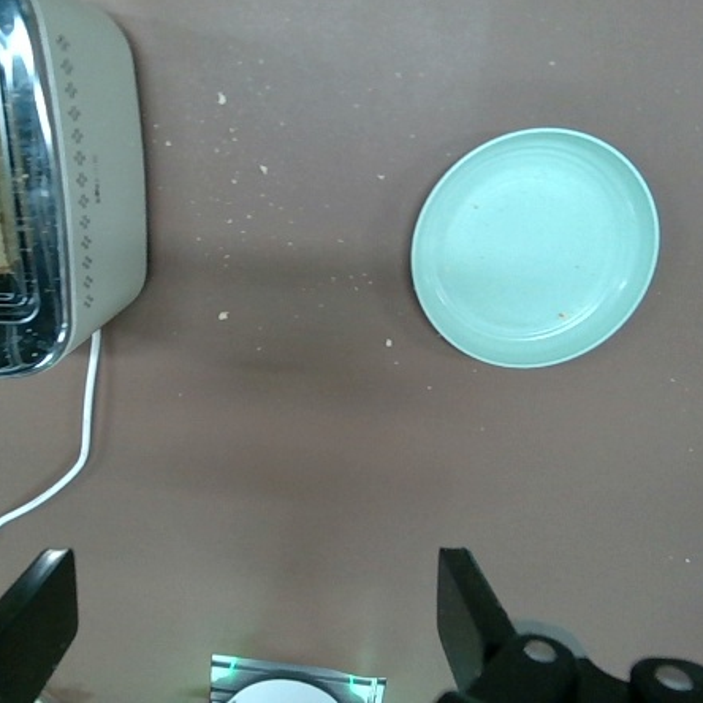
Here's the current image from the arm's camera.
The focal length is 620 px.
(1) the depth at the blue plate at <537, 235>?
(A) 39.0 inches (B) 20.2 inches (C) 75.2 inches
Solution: (B) 20.2 inches
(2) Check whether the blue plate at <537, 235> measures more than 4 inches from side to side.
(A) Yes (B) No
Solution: (A) Yes
